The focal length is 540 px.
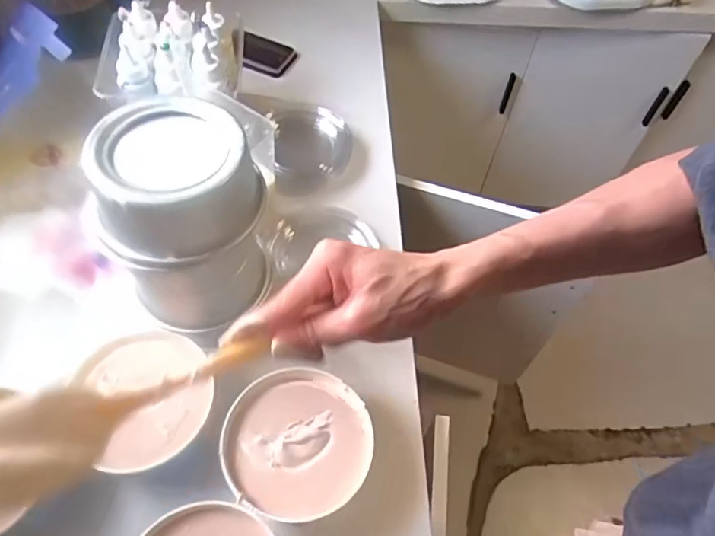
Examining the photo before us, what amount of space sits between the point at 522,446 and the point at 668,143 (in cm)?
96.6

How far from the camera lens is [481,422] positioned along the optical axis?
1502mm

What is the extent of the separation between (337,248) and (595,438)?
1381 millimetres

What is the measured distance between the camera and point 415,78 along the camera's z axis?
1.36 metres

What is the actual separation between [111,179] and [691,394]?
4.960 feet

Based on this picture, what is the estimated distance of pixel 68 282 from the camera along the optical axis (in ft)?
2.42

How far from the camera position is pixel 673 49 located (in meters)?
1.30

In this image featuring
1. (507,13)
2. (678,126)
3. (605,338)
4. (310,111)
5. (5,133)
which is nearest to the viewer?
(5,133)

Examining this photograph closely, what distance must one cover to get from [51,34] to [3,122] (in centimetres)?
14.5

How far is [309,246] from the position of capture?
2.613 feet

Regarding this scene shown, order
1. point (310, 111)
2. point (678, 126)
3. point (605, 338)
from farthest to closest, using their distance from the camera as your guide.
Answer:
point (678, 126) > point (605, 338) > point (310, 111)

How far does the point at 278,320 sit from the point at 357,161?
0.56 m

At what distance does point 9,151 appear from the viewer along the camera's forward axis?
2.542 ft

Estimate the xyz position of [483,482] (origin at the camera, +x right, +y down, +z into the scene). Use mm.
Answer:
(327, 556, 1402)

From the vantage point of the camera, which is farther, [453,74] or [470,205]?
[453,74]

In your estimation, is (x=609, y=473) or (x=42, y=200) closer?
(x=42, y=200)

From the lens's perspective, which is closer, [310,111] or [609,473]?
[310,111]

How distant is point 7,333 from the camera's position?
70.4cm

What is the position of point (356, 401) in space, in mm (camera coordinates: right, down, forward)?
(-1, 149, 604)

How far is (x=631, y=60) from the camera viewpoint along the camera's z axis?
1.32 meters

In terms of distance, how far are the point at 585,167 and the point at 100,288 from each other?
1380 mm

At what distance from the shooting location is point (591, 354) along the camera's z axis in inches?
54.48

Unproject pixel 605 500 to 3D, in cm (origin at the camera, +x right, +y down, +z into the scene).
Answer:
(62.1, 58.3, 135.5)
